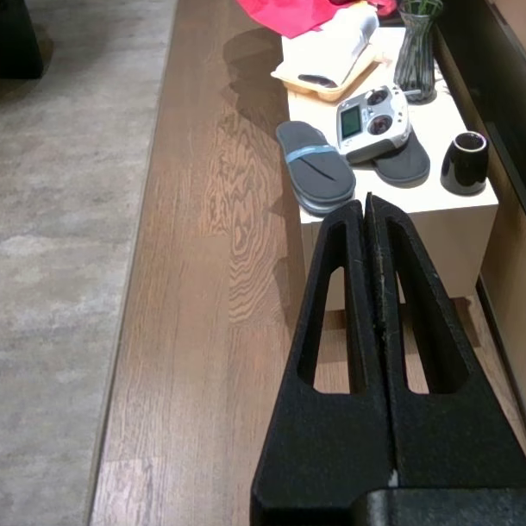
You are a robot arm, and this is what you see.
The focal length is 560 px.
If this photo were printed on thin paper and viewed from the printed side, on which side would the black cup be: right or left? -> right
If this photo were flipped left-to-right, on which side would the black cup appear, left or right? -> left
